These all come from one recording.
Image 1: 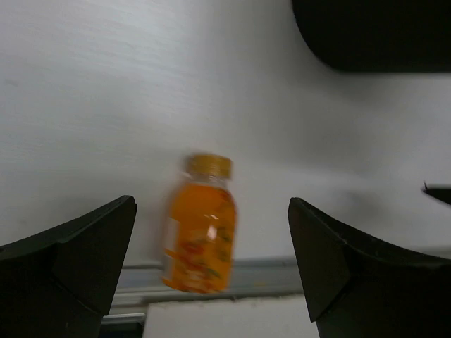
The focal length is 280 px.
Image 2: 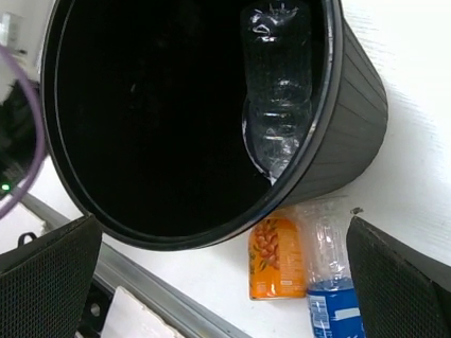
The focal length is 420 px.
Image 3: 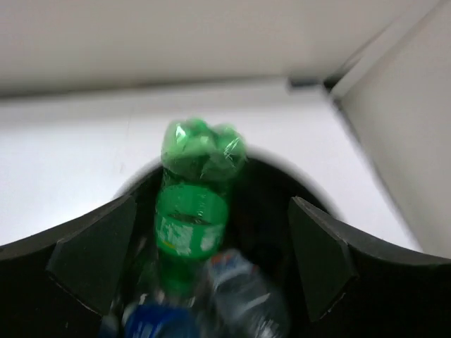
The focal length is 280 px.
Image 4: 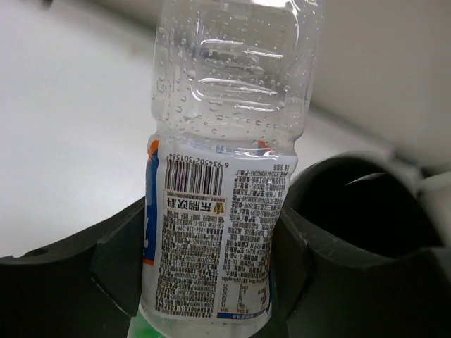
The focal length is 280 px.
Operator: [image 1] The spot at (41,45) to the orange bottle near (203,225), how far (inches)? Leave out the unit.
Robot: 7.5
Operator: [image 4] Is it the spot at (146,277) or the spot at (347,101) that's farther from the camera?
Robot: spot at (347,101)
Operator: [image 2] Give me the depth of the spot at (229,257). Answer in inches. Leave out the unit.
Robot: 21.6
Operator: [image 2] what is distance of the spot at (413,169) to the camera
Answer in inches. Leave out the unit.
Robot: 16.9
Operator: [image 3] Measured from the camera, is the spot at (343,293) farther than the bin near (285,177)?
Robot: No
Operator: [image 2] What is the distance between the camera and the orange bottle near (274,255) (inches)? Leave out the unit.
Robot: 17.6
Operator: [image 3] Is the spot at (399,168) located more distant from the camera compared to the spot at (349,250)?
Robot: Yes
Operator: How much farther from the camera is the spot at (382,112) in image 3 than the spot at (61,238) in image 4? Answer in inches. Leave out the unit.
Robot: 14.9
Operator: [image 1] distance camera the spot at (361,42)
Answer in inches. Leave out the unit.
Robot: 8.8
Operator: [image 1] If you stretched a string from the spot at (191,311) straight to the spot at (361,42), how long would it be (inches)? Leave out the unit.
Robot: 12.4
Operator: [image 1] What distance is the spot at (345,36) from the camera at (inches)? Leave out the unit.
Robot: 9.3
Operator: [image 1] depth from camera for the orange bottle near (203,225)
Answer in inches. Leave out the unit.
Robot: 9.1
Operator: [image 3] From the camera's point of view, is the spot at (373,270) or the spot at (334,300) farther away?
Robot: spot at (334,300)
